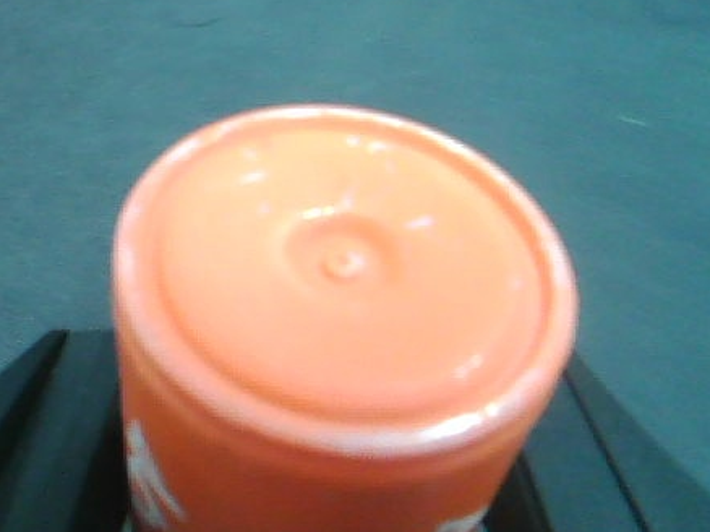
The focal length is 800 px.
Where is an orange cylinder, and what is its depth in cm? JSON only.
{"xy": [346, 304], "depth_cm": 8.0}
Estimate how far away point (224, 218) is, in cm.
8.7
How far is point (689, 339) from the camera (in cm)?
35.2
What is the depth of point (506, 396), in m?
0.074
